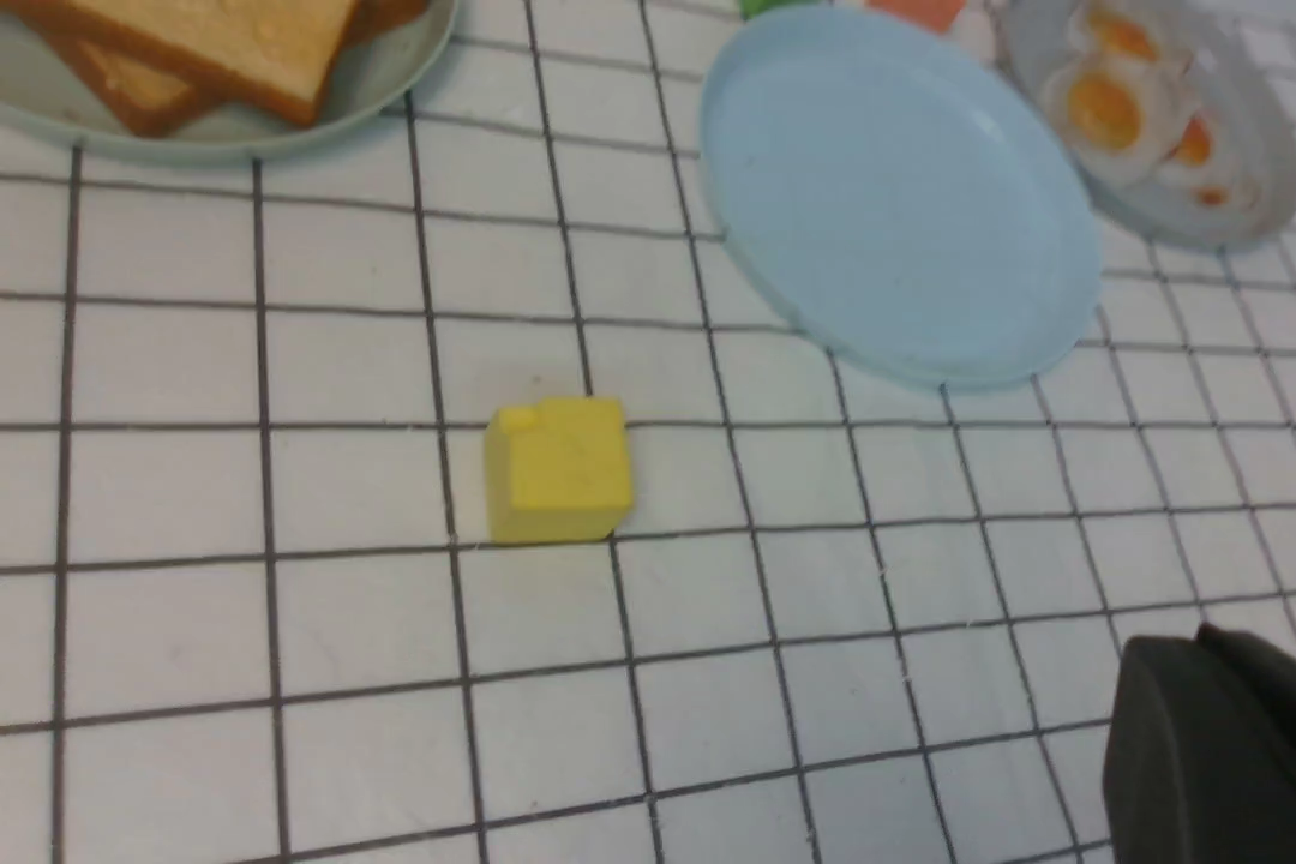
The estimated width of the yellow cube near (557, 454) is 42 millimeters.
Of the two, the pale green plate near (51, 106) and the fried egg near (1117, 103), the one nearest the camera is the pale green plate.
